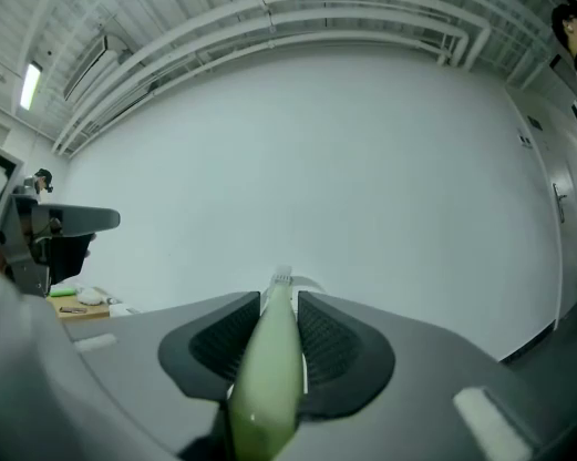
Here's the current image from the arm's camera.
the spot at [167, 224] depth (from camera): 82.6cm.
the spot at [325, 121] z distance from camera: 74.9cm.
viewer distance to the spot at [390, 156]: 66.7cm.
